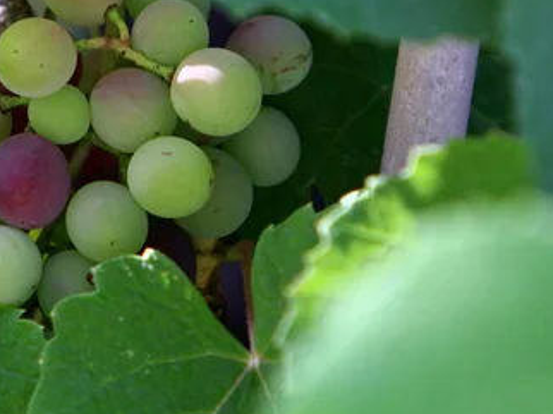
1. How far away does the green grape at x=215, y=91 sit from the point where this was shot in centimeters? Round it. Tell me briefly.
25 cm from the camera.
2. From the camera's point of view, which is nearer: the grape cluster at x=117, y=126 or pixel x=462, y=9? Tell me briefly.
Pixel x=462, y=9, by the look of it.
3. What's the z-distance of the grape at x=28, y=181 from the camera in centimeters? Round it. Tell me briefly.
The depth is 26 cm.
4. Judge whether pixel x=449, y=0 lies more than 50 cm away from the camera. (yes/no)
no
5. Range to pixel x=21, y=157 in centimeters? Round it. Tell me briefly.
Maybe 26 cm.
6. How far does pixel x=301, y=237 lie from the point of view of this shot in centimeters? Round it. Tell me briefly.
Estimated at 24 cm.
